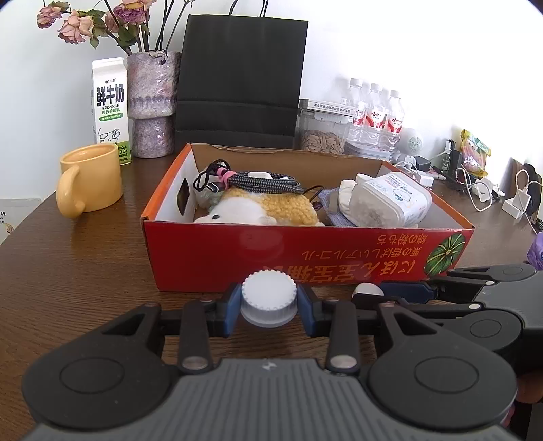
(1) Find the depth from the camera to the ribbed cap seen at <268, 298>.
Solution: 138 millimeters
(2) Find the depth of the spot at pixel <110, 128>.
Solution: 403 millimeters
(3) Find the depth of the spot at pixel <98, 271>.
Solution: 203 millimeters
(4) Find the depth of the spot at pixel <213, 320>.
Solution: 97 millimeters
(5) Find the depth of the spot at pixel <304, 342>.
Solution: 172 millimeters
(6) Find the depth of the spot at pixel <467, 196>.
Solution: 568 millimeters
